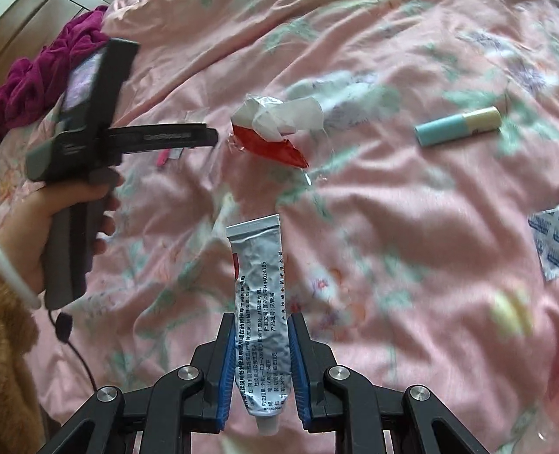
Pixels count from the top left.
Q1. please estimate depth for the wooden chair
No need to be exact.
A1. I'd need a view that shows the wooden chair, and this one doesn't.

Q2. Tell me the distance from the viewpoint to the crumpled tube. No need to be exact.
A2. I'd say 10 cm.

